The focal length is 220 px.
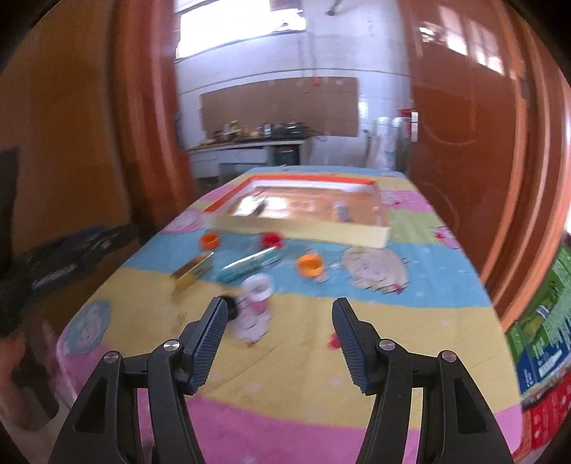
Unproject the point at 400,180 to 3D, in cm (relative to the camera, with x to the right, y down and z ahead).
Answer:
(35.9, -19.4, 57.4)

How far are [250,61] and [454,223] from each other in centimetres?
242.3

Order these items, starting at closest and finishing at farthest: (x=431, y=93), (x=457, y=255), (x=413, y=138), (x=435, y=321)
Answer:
(x=435, y=321), (x=457, y=255), (x=431, y=93), (x=413, y=138)

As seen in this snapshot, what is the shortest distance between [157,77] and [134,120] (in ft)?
0.360

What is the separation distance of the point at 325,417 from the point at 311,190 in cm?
45.0

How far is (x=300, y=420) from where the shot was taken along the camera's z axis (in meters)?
0.119

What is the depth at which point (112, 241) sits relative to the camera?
0.450 feet

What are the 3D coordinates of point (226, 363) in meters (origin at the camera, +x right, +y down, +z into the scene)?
(-0.047, 0.102, 0.164)

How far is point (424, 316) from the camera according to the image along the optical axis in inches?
7.25

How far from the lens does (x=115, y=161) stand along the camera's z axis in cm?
34.1

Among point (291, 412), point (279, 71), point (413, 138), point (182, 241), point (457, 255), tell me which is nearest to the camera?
point (291, 412)

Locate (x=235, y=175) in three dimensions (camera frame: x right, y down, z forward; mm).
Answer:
(-493, -731, 2234)

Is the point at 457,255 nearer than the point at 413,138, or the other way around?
the point at 457,255

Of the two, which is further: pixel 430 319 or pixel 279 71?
pixel 279 71

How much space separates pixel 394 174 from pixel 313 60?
1.919m

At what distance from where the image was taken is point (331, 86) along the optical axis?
1.763 meters

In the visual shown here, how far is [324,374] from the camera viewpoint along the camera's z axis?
0.151 meters

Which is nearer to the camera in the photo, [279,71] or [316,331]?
[316,331]

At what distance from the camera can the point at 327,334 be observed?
18.5 cm

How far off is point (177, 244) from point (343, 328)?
317mm

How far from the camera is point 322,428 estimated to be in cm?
11.2

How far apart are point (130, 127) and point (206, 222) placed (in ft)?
0.829

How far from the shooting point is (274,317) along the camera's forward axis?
207mm
